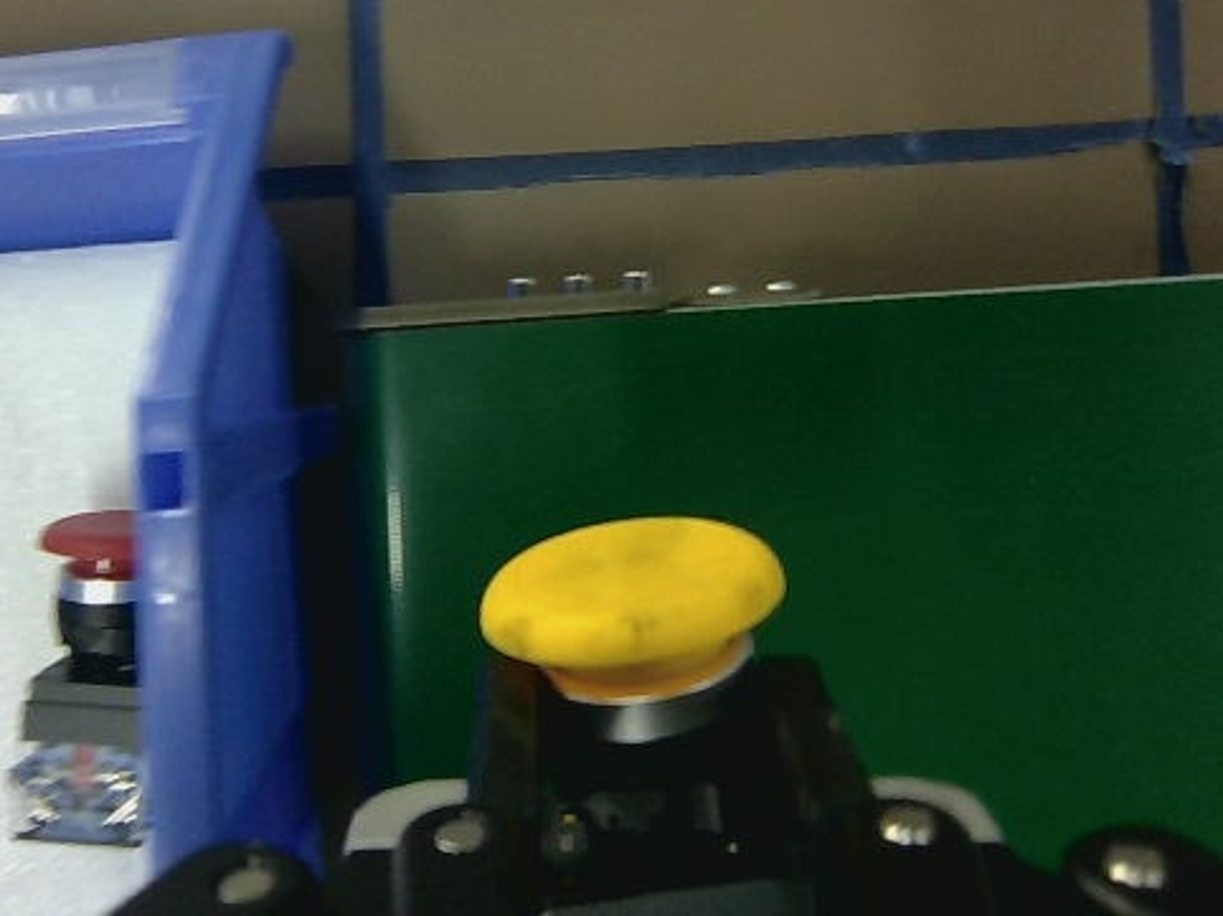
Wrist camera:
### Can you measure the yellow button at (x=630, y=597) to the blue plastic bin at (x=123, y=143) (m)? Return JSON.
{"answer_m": 0.205}

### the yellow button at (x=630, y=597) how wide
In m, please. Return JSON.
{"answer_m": 0.038}

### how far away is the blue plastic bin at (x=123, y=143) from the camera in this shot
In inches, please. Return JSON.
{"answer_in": 11.6}

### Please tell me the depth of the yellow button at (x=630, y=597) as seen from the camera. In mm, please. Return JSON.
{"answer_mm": 147}

